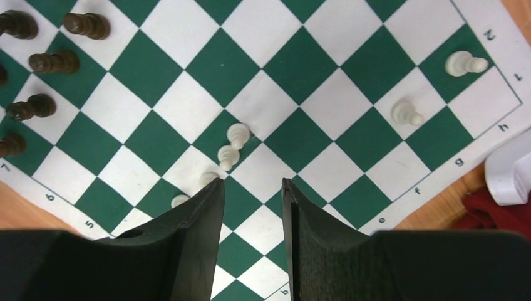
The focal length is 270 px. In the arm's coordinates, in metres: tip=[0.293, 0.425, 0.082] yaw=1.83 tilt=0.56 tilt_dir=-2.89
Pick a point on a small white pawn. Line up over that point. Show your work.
Small white pawn: at (461, 64)
Going straight down, the gripper lands at: (254, 152)
Offset right in the image ≈ 0.133 m
Offset up in the image ≈ 0.064 m
Image right, in the arm's axes = (cos(yaw), sin(yaw)) = (cos(1.83), sin(1.83)) = (-0.256, 0.967)
Image up, in the arm's axes = (-sin(yaw), cos(yaw)) = (-0.967, -0.256)
Move = offset right × image right + offset up × image up = 0.133 × (-0.256, 0.967) + 0.064 × (-0.967, -0.256) = (-0.096, 0.112) m
Goal = tip + move = (0.293, 0.425) + (-0.096, 0.112) = (0.197, 0.537) m
Distance to move = √((-0.096)² + 0.112²) = 0.148 m
Lined up already (within 0.02 m)? 0.148 ≥ 0.02, so no
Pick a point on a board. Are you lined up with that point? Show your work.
Board: at (297, 68)
Going straight down, the gripper lands at: (254, 152)
Offset right in the image ≈ 0.029 m
Offset up in the image ≈ 0.060 m
Image right, in the arm's axes = (cos(yaw), sin(yaw)) = (cos(1.83), sin(1.83)) = (-0.256, 0.967)
Image up, in the arm's axes = (-sin(yaw), cos(yaw)) = (-0.967, -0.256)
Move = offset right × image right + offset up × image up = 0.029 × (-0.256, 0.967) + 0.060 × (-0.967, -0.256) = (-0.065, 0.013) m
Goal = tip + move = (0.293, 0.425) + (-0.065, 0.013) = (0.228, 0.438) m
Distance to move = √((-0.065)² + 0.013²) = 0.066 m
Lined up (within 0.02 m)? 0.066 ≥ 0.02, so no
